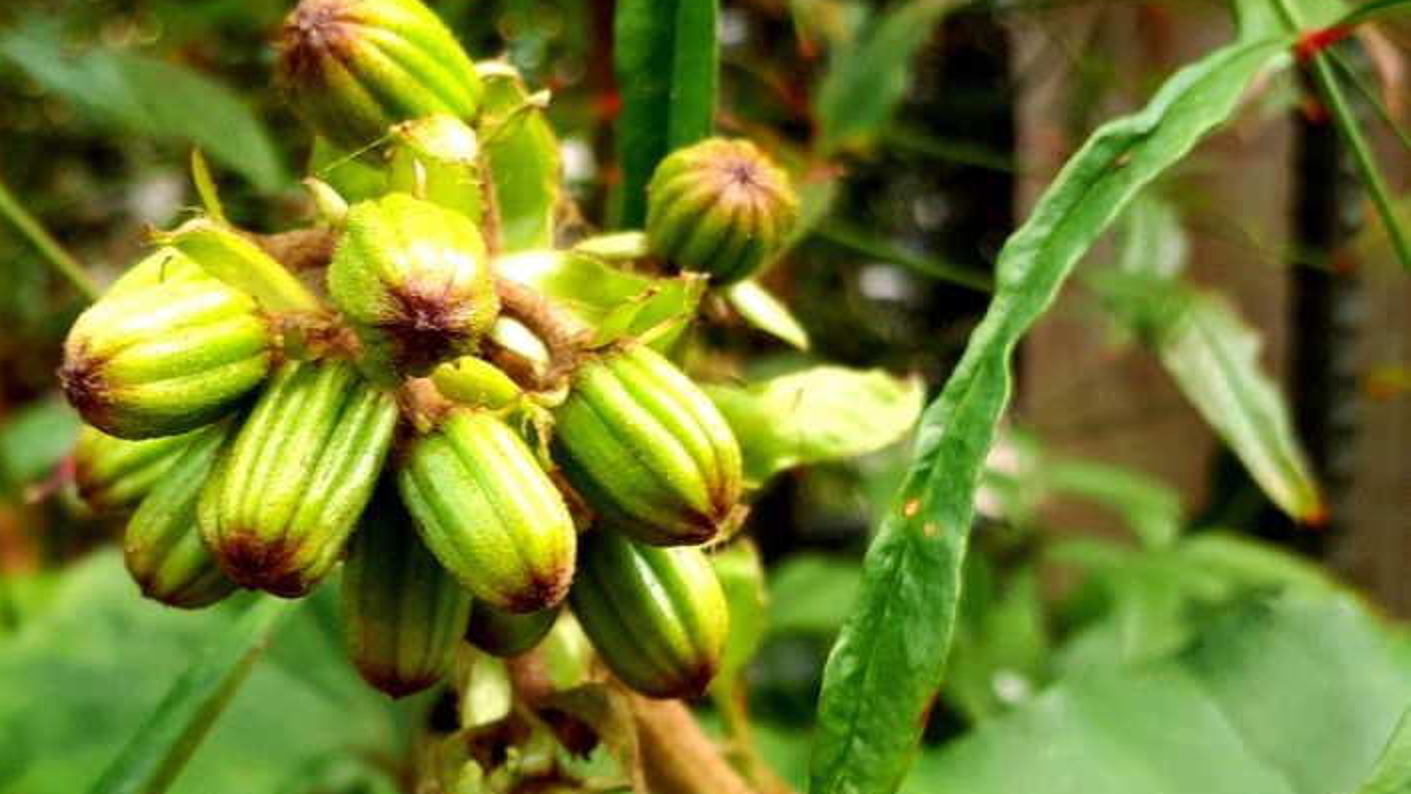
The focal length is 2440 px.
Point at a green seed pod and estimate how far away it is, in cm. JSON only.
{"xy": [298, 477], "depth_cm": 15.2}
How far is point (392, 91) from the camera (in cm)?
16.6
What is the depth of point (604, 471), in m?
0.158
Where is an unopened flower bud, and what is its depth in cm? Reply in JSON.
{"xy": [164, 351], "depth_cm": 15.4}
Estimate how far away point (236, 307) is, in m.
0.157
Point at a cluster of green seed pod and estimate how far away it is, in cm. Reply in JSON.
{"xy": [436, 403], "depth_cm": 15.6}
